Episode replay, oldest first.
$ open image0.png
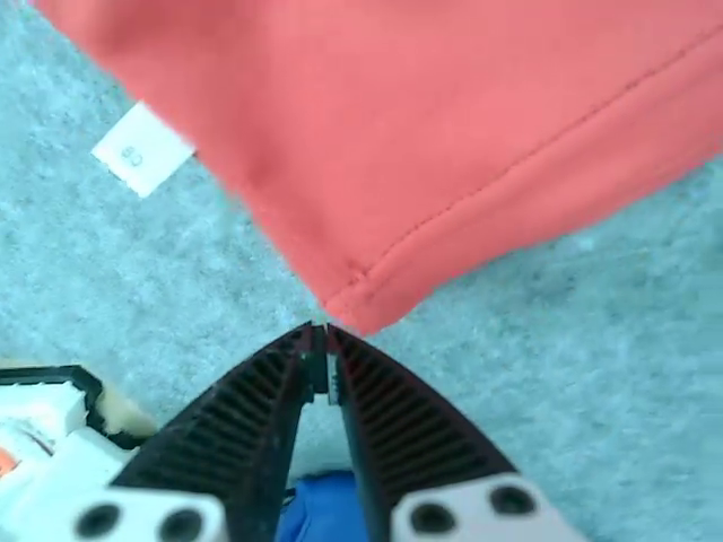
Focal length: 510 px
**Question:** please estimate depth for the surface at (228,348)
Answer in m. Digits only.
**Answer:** 0.205

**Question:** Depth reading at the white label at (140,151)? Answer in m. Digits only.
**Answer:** 0.161

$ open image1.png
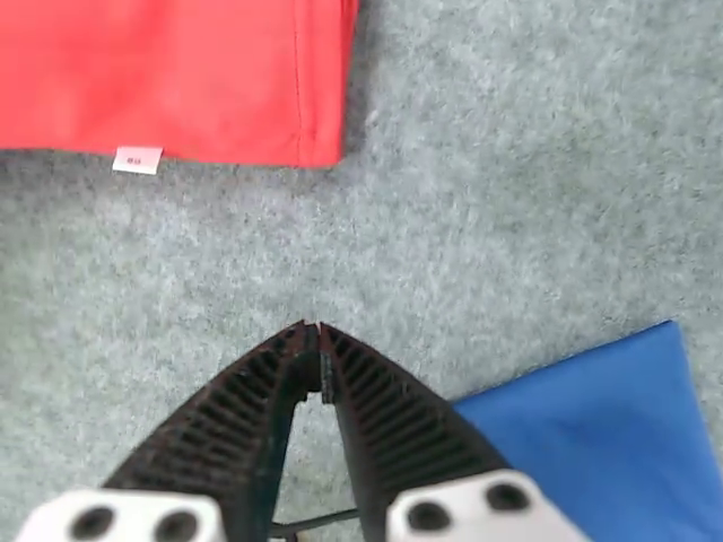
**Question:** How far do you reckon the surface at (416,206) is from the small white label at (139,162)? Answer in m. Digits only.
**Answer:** 0.116

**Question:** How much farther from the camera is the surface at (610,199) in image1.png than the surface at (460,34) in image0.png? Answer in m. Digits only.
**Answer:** 0.116

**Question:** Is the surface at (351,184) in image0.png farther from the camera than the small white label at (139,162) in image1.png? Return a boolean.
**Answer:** false

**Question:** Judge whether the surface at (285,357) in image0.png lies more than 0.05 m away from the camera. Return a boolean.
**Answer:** true

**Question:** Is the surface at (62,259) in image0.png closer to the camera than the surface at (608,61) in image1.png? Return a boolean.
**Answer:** true

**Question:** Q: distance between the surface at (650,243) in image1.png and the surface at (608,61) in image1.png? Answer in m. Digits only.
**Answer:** 0.086

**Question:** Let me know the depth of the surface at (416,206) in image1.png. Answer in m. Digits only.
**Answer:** 0.233

